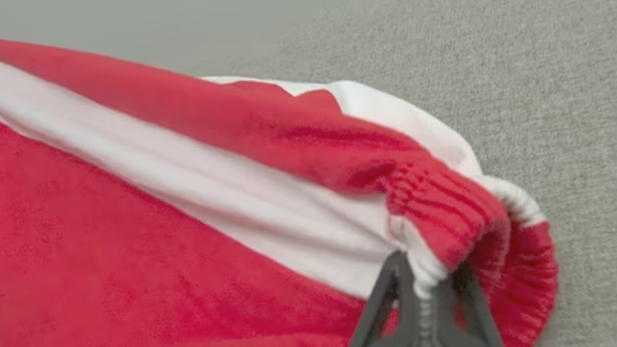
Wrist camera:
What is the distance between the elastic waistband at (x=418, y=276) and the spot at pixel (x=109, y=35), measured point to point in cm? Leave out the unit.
74.8
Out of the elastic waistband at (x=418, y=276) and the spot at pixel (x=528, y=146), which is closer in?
elastic waistband at (x=418, y=276)
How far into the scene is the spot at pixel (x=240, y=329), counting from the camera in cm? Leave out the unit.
13.1
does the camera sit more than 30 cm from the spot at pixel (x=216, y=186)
no
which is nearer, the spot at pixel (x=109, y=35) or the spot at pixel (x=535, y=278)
spot at pixel (x=535, y=278)
